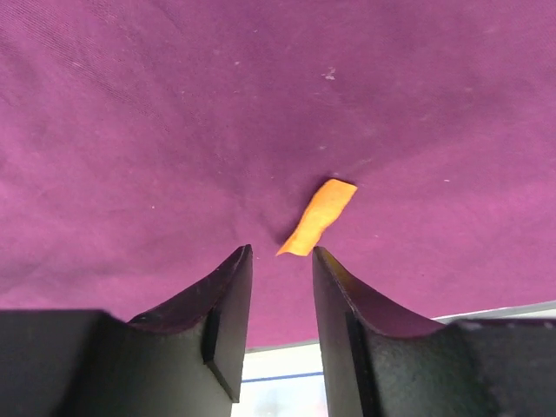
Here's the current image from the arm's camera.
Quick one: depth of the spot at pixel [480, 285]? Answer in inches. It's 9.1 in away.
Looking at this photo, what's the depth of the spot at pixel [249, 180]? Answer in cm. Approximately 15.9 cm.
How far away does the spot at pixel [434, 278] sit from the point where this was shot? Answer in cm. It's about 22.4 cm away.
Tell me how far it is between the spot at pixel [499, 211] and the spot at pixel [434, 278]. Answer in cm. I'd say 6.9 cm.
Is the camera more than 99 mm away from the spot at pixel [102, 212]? yes
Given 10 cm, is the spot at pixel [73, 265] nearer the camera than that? no
